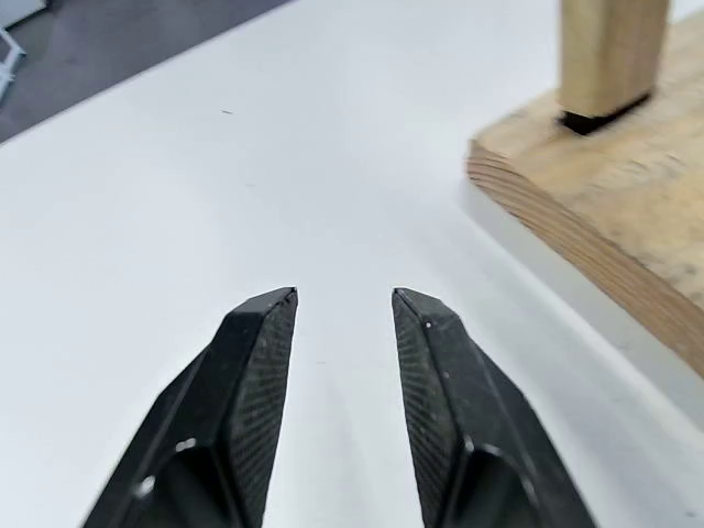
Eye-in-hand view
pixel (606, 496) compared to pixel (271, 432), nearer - Pixel (271, 432)
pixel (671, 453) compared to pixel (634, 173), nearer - Pixel (671, 453)
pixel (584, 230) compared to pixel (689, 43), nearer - Pixel (584, 230)
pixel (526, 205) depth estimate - 5.9 inches
